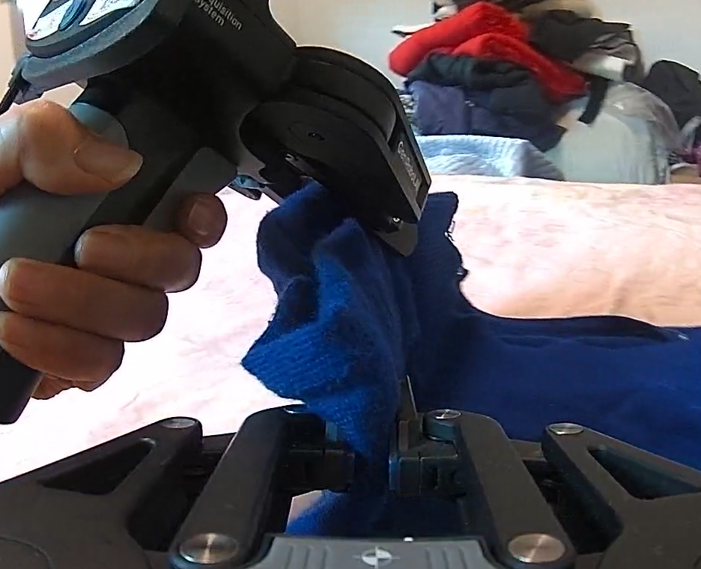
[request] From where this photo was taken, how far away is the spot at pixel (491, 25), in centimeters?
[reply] 172.8 cm
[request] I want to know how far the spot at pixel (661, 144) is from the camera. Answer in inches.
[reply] 69.0 in
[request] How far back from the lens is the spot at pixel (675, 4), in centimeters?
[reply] 182.4 cm
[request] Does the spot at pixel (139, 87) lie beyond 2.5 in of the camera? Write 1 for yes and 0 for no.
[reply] 1
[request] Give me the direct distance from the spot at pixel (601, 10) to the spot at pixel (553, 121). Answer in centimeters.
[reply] 73.3 cm
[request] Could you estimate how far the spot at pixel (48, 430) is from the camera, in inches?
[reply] 13.2 in
